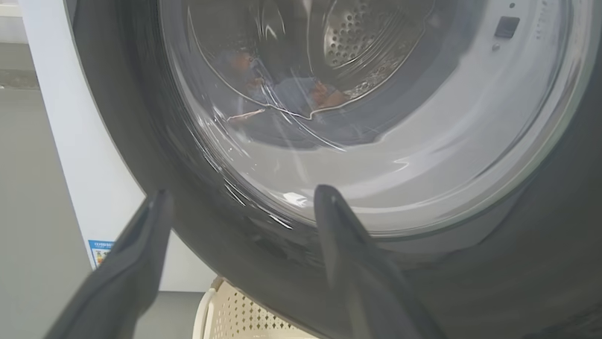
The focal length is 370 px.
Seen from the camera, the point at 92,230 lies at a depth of 544 mm.
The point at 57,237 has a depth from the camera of 598 mm.
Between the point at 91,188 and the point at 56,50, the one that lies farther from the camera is the point at 91,188.
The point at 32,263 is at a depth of 547 mm.
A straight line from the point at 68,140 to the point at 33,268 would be 258 mm long.
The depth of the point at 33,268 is 540 mm.
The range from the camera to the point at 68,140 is 440 mm.
